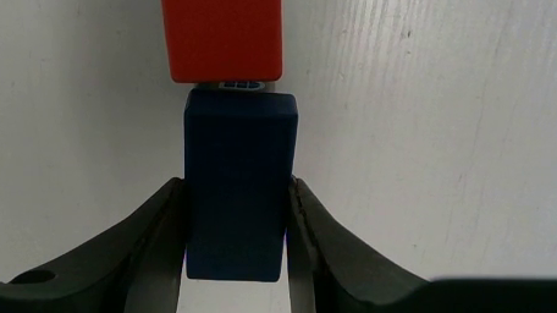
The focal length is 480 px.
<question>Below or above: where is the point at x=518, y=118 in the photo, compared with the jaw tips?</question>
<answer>above</answer>
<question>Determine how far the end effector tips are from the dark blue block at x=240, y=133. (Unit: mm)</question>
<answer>24 mm</answer>
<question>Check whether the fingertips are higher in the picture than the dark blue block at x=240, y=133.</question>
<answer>no</answer>
